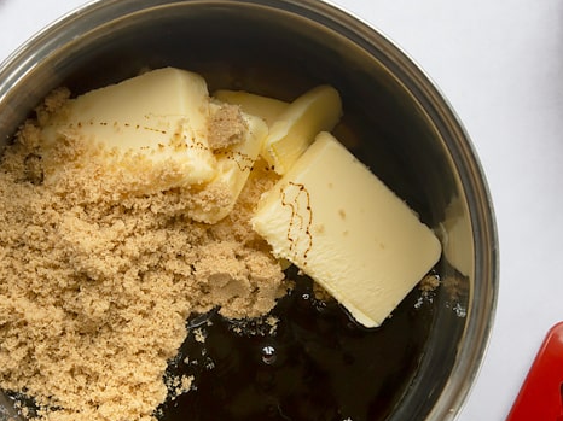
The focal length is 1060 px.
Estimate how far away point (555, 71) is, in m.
0.390
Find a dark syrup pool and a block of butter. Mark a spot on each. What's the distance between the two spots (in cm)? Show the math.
Dark syrup pool: pixel (289, 389), depth ~ 36.3 cm
Block of butter: pixel (347, 232), depth ~ 35.1 cm
Difference in the image plane ~ 5.6 cm
Depth difference = 36.3 - 35.1 = 1.2 cm
Total distance = sqrt(difference in the image plane**2 + depth difference**2) = sqrt(5.6**2 + 1.2**2) = 5.7 cm
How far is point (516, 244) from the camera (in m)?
0.390
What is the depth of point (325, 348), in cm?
36.3
